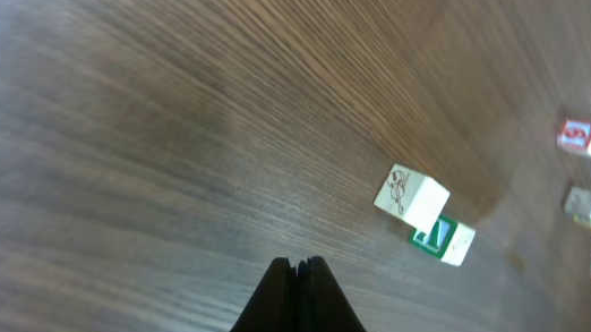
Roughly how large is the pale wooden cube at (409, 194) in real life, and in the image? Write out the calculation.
Actual size ≈ 3.7 cm
Endpoints: (385, 182), (440, 211)
Size in the image = √((440 − 385)² + (211 − 182)²) = 62 px
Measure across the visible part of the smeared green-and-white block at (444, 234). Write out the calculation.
Actual size ≈ 2.8 cm
Endpoints: (433, 255), (452, 220)
Size in the image = √((452 − 433)² + (255 − 220)²) = 40 px
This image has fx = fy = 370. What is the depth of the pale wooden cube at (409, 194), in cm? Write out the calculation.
Depth = focal length × actual size ÷ size in the image = 370 × 3.7 ÷ 62 = 22.1 cm
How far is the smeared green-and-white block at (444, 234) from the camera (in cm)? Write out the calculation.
Depth = focal length × actual size ÷ size in the image = 370 × 2.8 ÷ 40 = 25.9 cm
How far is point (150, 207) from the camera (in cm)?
15.5
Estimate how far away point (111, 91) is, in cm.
13.5
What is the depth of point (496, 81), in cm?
28.6
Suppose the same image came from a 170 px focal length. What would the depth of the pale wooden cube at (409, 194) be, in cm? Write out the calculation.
Depth = focal length × actual size ÷ size in the image = 170 × 3.7 ÷ 62 = 10.1 cm
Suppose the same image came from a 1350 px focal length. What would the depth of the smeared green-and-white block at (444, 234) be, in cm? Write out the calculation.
Depth = focal length × actual size ÷ size in the image = 1350 × 2.8 ÷ 40 = 94.5 cm
